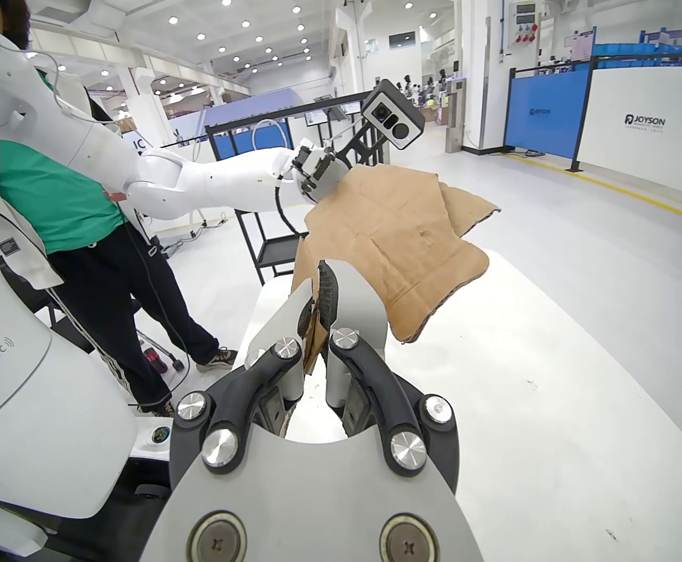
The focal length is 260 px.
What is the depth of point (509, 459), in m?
0.266
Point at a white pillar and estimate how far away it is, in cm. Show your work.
Pixel: (145, 108)
Endpoints: (127, 110), (159, 99)
Span in pixels = sqrt((159 - 127)^2 + (110 - 99)^2) = 34 px
True span ≈ 54.8 cm
Depth = focal length * true span / span in pixels = 260 * 54.8 / 34 = 419.1 cm
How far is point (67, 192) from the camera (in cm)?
64.9
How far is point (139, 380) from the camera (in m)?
0.955
